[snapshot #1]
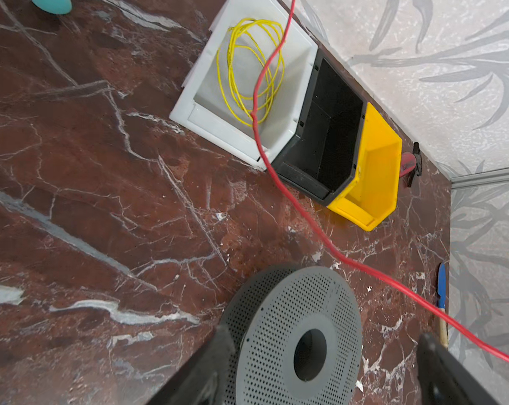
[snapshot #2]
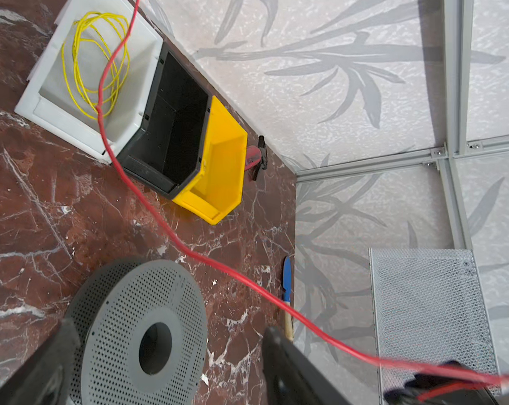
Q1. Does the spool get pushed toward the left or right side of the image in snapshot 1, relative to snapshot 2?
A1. right

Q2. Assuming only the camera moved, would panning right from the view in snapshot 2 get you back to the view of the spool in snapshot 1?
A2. no

